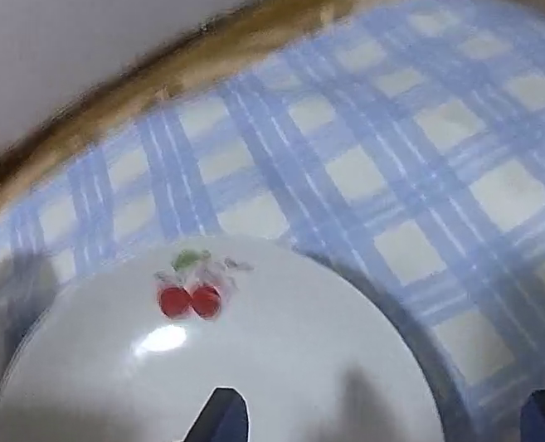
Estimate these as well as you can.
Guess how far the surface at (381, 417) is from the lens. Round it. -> Around 6 in.
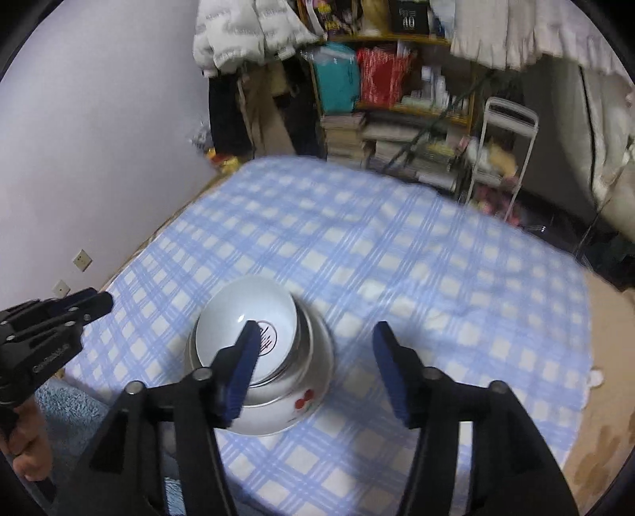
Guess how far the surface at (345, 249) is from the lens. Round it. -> Around 15 in.
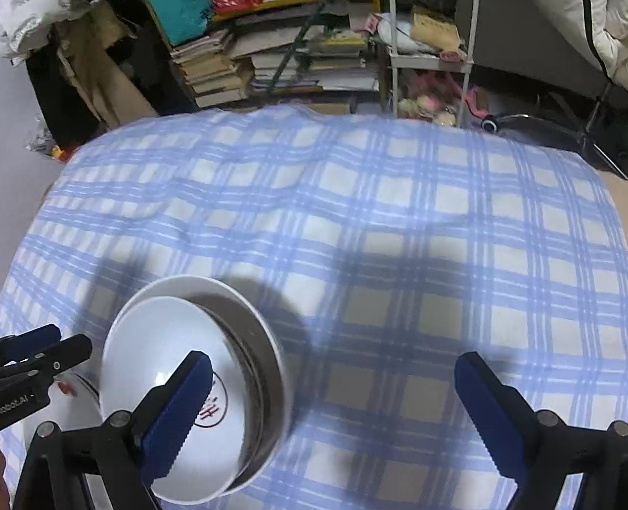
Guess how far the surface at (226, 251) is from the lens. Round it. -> Around 10 in.
